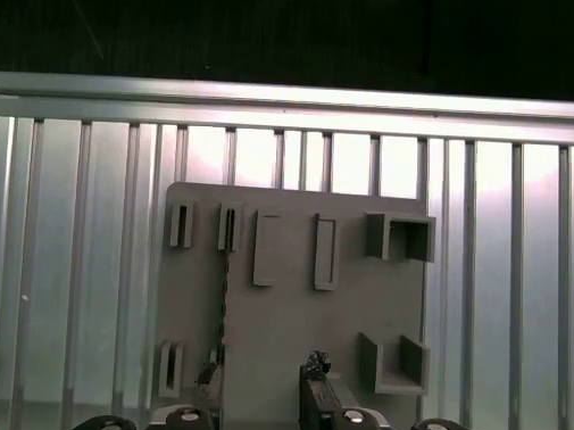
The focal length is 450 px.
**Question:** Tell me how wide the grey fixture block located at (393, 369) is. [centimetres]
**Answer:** 4.9

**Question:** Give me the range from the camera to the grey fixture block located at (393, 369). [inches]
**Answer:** 13.6

